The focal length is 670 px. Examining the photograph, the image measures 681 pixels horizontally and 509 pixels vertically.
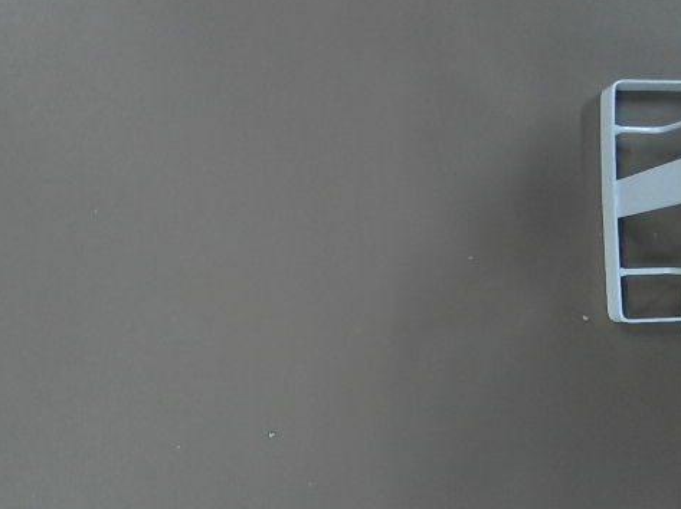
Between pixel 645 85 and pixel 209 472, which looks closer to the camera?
pixel 209 472

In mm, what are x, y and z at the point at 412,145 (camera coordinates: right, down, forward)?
(40, -61, 379)

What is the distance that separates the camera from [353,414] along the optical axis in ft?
1.204

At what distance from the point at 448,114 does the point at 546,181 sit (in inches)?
2.61

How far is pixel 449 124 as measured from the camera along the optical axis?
1.249 ft

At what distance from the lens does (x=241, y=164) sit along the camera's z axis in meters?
0.371

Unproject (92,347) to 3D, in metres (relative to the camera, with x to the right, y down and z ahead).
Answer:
(-0.136, 0.051, 0.359)

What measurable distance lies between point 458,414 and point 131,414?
0.179 m

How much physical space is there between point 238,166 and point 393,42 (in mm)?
111

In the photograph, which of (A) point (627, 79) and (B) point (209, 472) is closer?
(B) point (209, 472)

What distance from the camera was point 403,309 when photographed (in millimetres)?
373

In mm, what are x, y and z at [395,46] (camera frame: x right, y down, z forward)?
(30, -116, 381)

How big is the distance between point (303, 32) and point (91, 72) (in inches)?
4.74

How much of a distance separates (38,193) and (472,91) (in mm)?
248

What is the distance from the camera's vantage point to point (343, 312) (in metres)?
0.370

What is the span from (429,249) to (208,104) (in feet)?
0.484

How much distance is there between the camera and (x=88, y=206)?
14.30 inches

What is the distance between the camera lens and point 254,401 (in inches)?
14.30

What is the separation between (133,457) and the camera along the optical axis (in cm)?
35.6

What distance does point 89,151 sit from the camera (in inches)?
14.37
